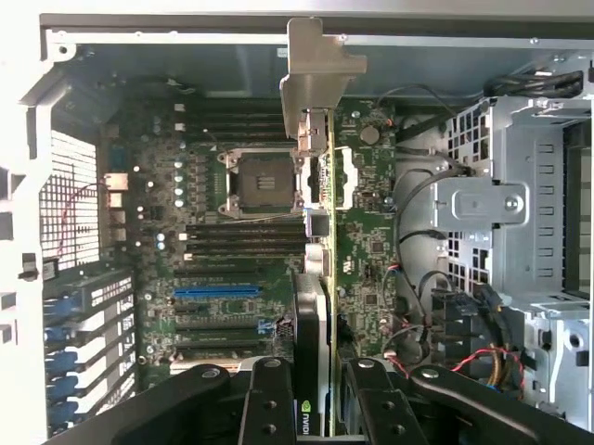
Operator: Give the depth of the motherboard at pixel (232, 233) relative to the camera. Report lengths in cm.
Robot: 39.4 cm
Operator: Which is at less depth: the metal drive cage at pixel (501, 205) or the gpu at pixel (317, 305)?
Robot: The gpu
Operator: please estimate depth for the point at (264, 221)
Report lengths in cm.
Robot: 39.6 cm
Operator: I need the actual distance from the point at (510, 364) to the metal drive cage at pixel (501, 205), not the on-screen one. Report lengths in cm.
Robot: 14.4 cm
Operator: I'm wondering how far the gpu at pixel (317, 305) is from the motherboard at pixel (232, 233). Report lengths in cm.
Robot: 27.1 cm
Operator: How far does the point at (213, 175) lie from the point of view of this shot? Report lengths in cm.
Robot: 39.4 cm
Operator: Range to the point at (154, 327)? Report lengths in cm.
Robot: 39.7 cm
